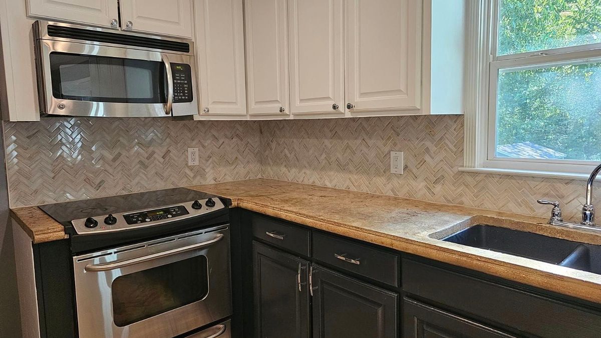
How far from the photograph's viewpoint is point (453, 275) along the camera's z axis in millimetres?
1251

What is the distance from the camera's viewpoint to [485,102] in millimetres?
1810

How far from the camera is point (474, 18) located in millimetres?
1785

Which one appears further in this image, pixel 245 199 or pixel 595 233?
pixel 245 199

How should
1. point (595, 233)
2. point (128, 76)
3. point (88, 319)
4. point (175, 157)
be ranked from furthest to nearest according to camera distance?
point (175, 157) > point (128, 76) > point (88, 319) > point (595, 233)

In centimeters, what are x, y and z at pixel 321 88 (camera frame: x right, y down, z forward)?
(11, -41, 205)

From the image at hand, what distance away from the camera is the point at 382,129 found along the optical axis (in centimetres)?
217

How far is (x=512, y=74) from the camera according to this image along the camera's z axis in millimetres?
1754

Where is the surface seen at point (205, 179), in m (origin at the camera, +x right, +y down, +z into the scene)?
(-0.64, 0.07, 2.71)

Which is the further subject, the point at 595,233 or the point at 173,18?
the point at 173,18

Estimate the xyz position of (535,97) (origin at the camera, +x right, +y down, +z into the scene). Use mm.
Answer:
(992, -303, 1692)

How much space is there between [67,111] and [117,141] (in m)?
0.52

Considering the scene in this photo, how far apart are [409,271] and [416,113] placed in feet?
2.21

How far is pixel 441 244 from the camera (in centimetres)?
130

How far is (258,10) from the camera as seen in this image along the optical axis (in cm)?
236

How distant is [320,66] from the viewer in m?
2.04

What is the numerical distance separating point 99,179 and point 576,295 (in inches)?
88.8

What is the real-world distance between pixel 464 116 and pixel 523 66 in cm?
31

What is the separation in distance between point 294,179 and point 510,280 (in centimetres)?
175

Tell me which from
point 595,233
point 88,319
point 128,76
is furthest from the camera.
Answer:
point 128,76

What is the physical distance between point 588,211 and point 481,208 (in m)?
0.43

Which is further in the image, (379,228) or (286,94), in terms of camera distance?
(286,94)

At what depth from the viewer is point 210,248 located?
2066 mm
